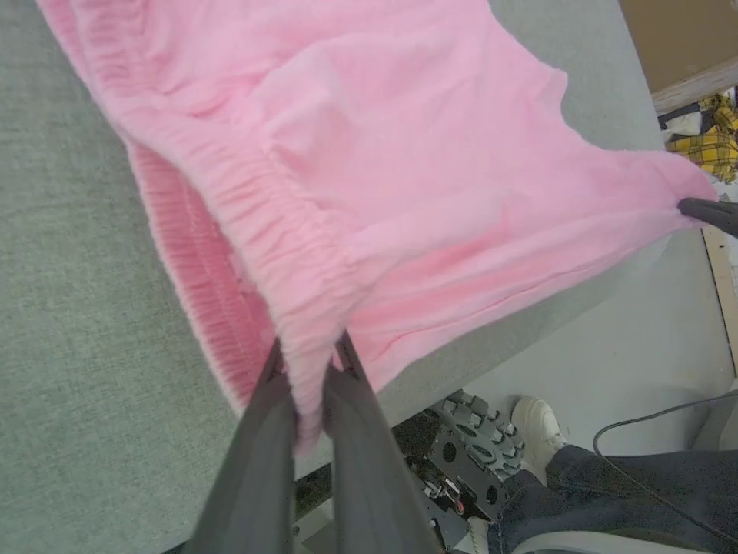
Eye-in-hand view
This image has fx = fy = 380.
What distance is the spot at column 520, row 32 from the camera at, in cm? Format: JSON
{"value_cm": 29.7}
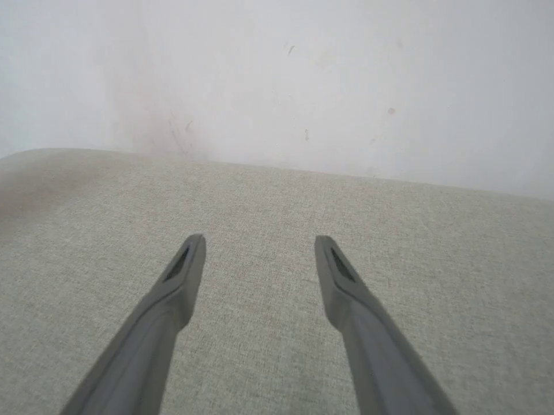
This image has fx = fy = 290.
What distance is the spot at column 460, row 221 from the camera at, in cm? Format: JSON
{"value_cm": 26.5}
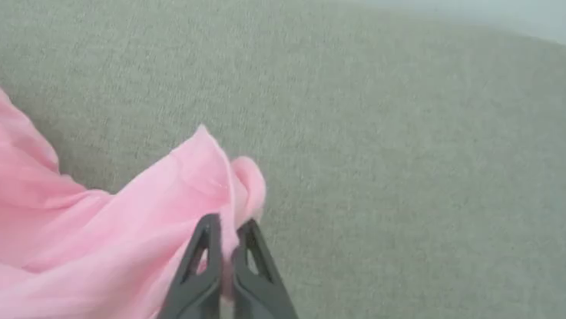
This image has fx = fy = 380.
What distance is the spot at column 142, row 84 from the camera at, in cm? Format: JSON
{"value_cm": 27.6}
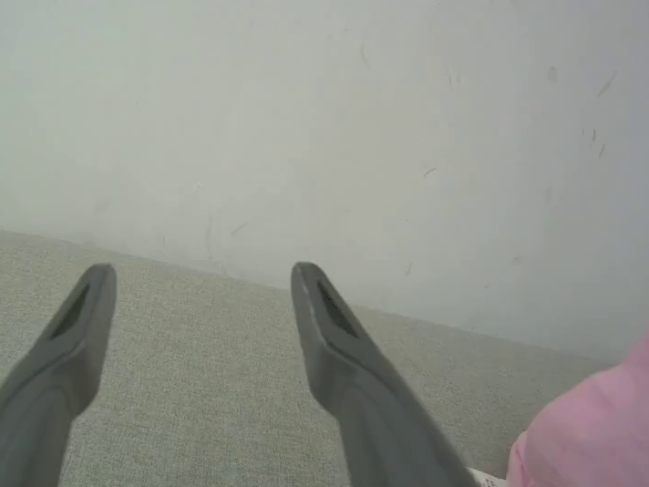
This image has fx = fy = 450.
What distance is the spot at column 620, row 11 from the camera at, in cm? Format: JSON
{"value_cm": 51.0}
